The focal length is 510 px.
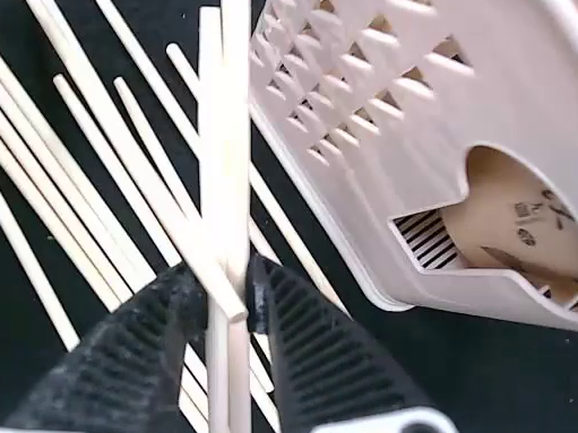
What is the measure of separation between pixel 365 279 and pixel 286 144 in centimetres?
7.1

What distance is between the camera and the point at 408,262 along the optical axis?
19.1 centimetres

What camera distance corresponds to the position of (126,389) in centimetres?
8.8

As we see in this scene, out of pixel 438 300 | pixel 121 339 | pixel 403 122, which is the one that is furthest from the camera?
pixel 438 300

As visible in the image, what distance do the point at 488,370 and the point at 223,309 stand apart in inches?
6.90

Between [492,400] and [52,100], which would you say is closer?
[52,100]

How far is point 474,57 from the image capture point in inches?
4.38

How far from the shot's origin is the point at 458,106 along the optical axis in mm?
124

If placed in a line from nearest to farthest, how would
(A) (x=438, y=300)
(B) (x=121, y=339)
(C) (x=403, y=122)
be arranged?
(B) (x=121, y=339) < (C) (x=403, y=122) < (A) (x=438, y=300)

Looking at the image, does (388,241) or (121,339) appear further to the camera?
(388,241)

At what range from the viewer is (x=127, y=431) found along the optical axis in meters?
0.08

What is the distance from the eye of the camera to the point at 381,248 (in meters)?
0.20

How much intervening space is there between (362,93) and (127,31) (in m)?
0.13

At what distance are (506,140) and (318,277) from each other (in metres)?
0.13

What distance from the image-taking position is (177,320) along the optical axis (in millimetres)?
108

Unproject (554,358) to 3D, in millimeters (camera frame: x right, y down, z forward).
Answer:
(130, 70, 262)

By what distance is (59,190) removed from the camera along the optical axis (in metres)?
0.21

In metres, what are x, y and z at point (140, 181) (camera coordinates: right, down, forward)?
(-0.064, -0.015, 0.218)

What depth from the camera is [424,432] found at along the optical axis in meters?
0.08

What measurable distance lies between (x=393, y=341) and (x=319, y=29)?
0.15 meters

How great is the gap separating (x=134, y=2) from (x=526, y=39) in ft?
0.60

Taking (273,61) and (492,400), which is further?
(492,400)

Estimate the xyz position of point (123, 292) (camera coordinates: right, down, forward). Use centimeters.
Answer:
(-6.8, 3.1, 21.1)
